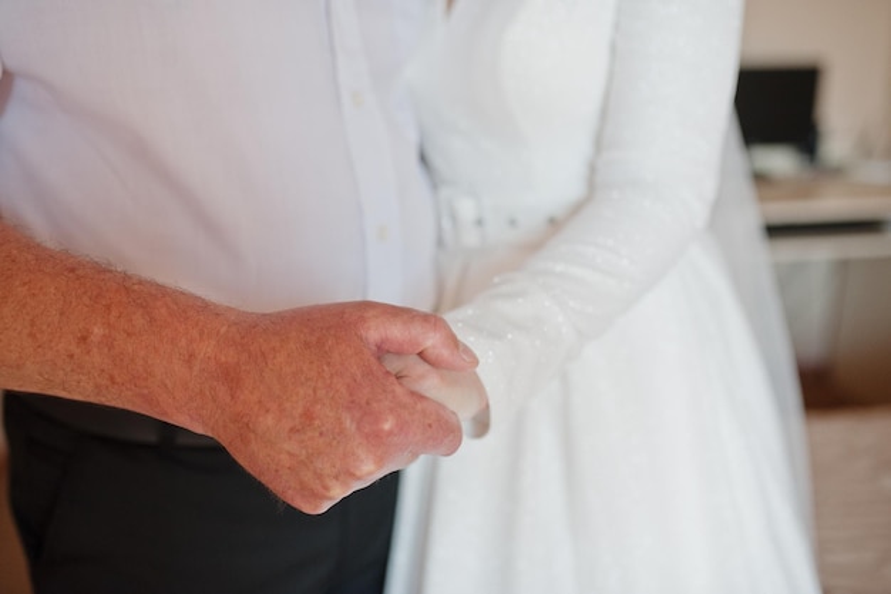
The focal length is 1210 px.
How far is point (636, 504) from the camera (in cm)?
197.7
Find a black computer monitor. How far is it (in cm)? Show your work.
Location: (779, 106)
Edge pixels: (745, 67), (816, 154)
Size in pixels = √((816 − 745)² + (154 − 67)²) = 112 px
True size ≈ 43.0 cm
Depth = focal length × true size ÷ size in pixels = 1210 × 43.0 ÷ 112 = 464.6 cm
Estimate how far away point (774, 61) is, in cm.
477.1
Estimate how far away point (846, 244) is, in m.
4.275
